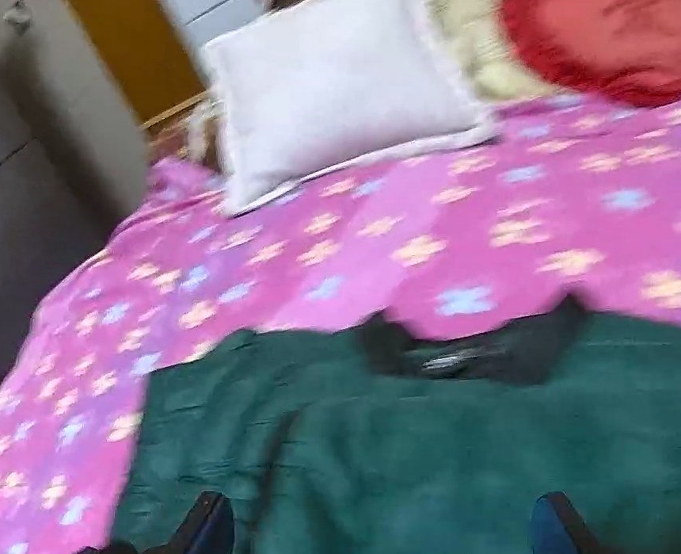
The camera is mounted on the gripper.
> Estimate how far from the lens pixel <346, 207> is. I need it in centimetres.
61.0 centimetres.
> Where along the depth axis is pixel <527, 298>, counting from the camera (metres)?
Its depth is about 0.358 metres.
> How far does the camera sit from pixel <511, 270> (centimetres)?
39.1 centimetres.
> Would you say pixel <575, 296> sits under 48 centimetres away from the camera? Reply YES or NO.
YES.
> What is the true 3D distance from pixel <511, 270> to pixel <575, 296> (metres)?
0.109 metres
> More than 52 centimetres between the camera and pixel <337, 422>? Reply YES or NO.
NO.
